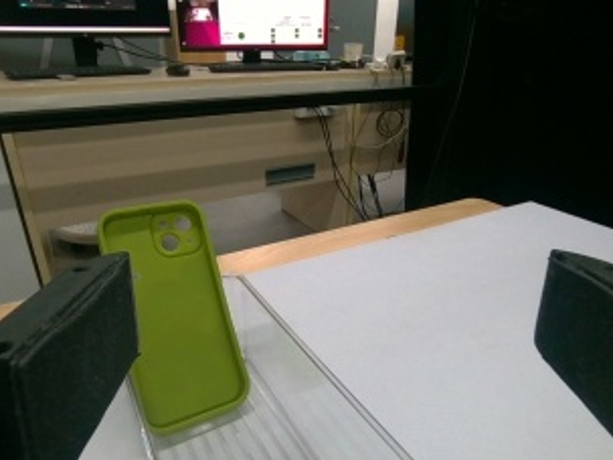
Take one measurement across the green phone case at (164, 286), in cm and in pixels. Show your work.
Real size ≈ 15.2 cm
Edge pixels: (143, 208), (201, 419)
Apparent size = √((201 − 143)² + (419 − 208)²) = 219 px
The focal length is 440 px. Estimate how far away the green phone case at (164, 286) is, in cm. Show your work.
Distance = focal length × real size / apparent size = 440 × 15.2 / 219 = 30.5 cm
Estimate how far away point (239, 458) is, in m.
0.273
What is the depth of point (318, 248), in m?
0.596
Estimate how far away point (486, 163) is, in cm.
161.0
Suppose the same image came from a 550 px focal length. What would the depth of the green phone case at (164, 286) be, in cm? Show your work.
Distance = focal length × real size / apparent size = 550 × 15.2 / 219 = 38.2 cm
